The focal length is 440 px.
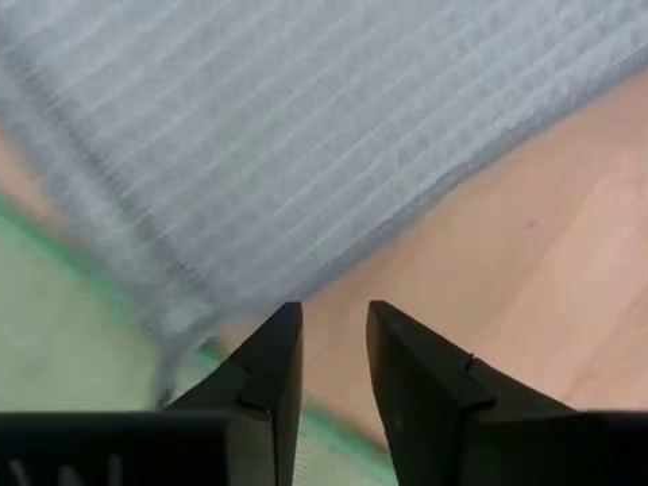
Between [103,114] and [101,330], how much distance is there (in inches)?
2.49

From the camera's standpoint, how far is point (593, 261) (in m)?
0.173

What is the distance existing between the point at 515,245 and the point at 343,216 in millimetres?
66

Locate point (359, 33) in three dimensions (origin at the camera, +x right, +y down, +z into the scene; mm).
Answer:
(10, -63, 132)

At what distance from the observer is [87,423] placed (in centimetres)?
3.3

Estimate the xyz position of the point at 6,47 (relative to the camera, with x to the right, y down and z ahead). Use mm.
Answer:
(-83, -51, 107)

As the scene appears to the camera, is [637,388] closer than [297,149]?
No

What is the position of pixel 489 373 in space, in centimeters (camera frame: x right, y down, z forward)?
(2.5, 2.0, 6.9)

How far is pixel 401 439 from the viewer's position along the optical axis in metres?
0.079

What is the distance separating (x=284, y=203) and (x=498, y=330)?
95 millimetres

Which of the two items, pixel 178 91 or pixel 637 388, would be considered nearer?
pixel 178 91

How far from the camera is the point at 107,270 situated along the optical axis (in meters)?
0.124

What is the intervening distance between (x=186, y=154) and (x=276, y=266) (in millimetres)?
44

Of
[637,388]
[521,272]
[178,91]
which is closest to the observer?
[178,91]

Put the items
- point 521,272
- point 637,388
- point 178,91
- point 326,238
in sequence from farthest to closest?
point 637,388 → point 521,272 → point 326,238 → point 178,91

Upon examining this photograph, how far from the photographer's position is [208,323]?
135 millimetres

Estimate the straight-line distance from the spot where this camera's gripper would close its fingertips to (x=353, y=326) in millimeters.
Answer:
42

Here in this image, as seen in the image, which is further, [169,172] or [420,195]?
[420,195]

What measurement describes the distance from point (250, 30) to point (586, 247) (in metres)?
0.143

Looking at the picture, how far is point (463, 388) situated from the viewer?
0.064 metres

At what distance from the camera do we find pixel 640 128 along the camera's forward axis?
0.167 meters

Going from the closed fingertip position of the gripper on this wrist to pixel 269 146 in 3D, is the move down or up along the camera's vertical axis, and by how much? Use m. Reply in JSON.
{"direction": "up", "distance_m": 0.049}

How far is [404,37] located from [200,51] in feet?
0.203

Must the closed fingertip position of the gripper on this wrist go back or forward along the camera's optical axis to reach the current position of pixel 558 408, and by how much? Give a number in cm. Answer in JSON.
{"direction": "back", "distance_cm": 4.9}

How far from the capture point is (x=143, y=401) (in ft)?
0.436

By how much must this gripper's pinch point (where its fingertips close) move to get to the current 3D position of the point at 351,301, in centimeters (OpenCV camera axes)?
(0.8, 0.0, 3.9)

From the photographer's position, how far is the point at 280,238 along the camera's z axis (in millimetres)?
137
